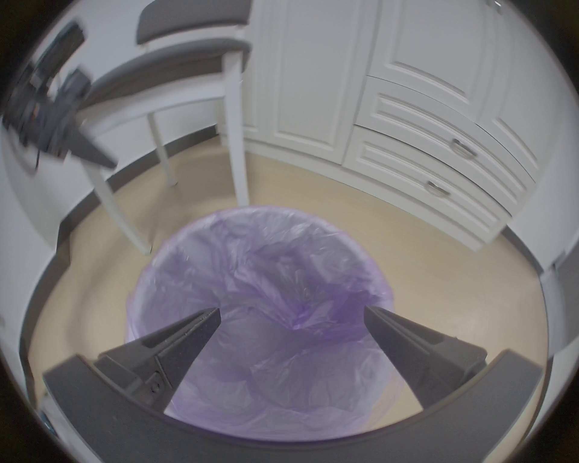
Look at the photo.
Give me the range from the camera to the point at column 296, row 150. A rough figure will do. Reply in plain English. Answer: Depth: 69 centimetres.
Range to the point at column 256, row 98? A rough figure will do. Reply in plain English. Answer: About 58 centimetres.
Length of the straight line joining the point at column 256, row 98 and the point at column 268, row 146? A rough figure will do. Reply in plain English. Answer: They're about 25 centimetres apart.
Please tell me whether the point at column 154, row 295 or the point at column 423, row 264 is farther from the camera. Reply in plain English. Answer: The point at column 423, row 264 lies farther out.
